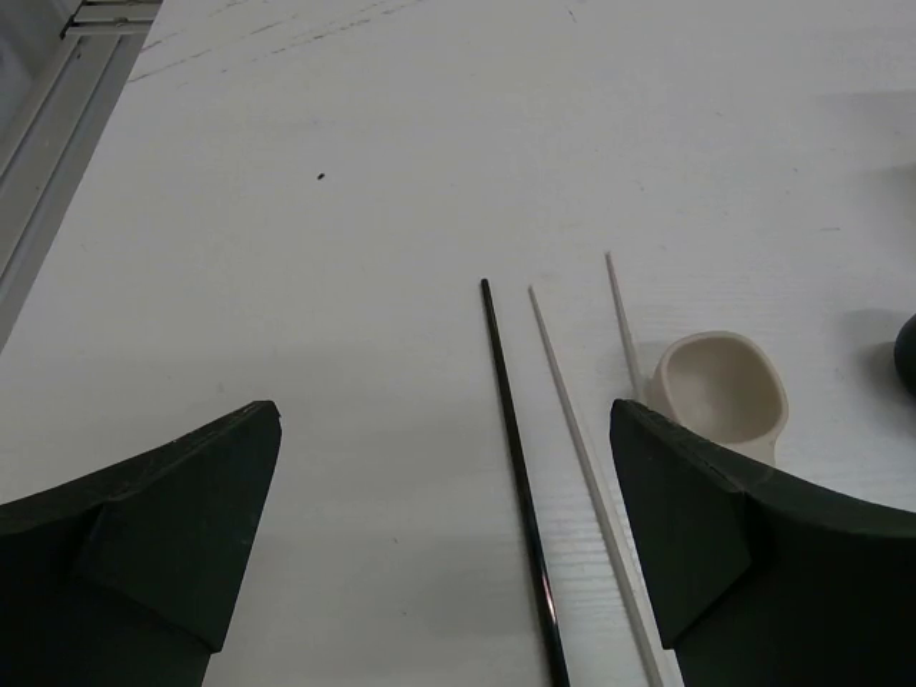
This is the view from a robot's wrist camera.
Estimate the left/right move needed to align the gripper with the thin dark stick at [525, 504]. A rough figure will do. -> right by 0.03 m
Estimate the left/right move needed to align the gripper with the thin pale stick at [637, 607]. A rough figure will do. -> right by 0.07 m
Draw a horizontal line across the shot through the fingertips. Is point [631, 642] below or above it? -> below
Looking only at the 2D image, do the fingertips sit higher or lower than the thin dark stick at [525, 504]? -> higher
